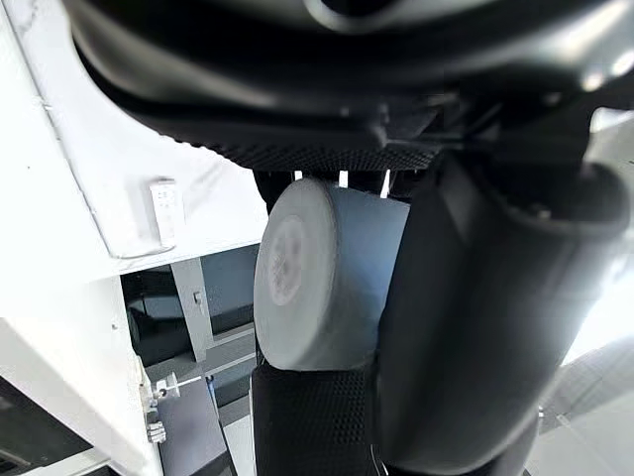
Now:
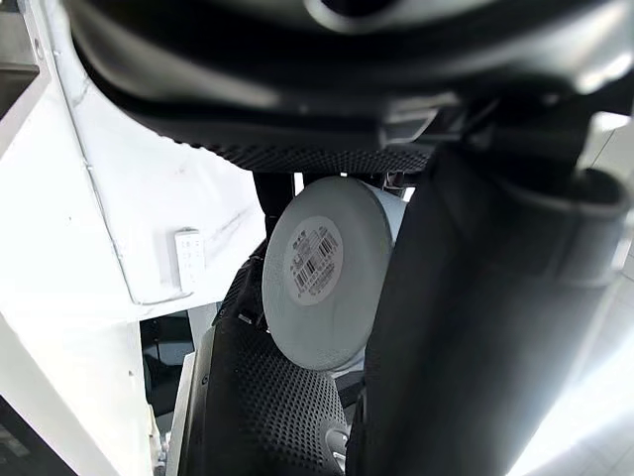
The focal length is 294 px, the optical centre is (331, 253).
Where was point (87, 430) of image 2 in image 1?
[73, 385]
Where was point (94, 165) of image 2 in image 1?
[54, 105]
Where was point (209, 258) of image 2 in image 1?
[189, 211]
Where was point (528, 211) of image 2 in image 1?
on the gripper
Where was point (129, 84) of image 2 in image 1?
on the gripper
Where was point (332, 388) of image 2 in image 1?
hidden
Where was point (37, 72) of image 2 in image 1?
out of view
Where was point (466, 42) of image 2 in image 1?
on the gripper
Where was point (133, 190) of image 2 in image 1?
[98, 135]
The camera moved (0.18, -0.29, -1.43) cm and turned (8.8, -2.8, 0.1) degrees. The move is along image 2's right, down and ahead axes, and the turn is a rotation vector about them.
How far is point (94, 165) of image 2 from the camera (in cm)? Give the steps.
Same point in image 1: (54, 105)
Lens distortion: small
Without the rotation = (54, 105) rotated by (-8.8, 2.8, -0.1) degrees = (95, 163)
Disparity in y = 163 - 165 = -2 px, too small to triangulate
Depth by eye ≈ 64.4 cm
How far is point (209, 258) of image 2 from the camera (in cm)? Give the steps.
Same point in image 1: (189, 211)
Lens distortion: small
Without the rotation = (189, 211) rotated by (-8.8, 2.8, -0.1) degrees = (208, 257)
Disparity in x = 208 - 209 = -1 px, too small to triangulate
Depth by eye ≈ 94.6 cm
